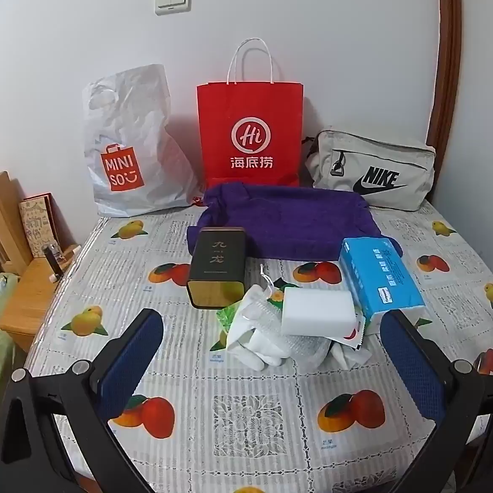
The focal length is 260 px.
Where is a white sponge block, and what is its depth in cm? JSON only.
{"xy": [310, 312], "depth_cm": 27.2}
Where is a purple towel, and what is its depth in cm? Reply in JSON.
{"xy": [306, 224], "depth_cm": 54.1}
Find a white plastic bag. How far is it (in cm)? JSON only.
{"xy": [139, 169], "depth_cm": 45.8}
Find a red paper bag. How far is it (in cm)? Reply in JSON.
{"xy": [249, 123], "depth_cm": 52.1}
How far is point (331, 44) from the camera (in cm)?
53.5
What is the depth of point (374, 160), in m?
0.579
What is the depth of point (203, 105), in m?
0.491
